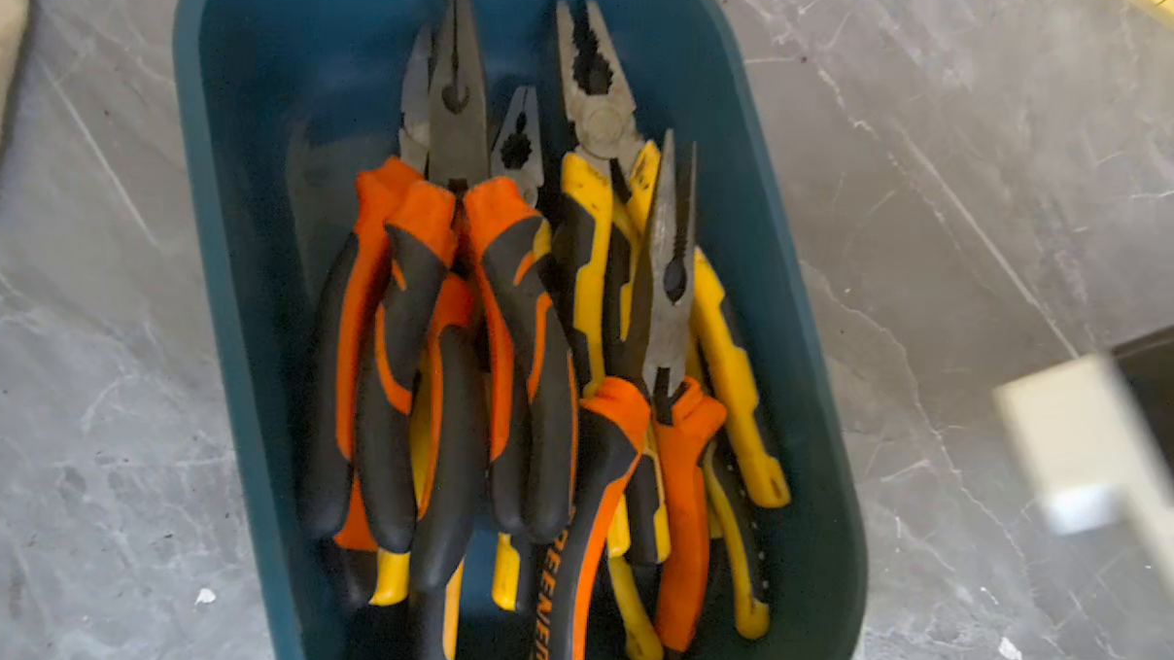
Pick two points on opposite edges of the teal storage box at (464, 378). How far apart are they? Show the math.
Physical span ≈ 15.5 cm
Endpoints: (232, 427), (808, 306)
Apparent span = √((808 - 232)² + (427 - 306)²) = 589 px
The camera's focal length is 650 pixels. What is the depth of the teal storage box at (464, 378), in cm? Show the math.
Depth = focal length · physical span / apparent span = 650 · 15.5 / 589 = 17.1 cm
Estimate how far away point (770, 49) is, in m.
0.311
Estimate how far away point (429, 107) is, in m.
0.203
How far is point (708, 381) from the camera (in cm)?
21.3
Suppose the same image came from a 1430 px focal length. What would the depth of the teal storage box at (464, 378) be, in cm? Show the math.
Depth = focal length · physical span / apparent span = 1430 · 15.5 / 589 = 37.6 cm
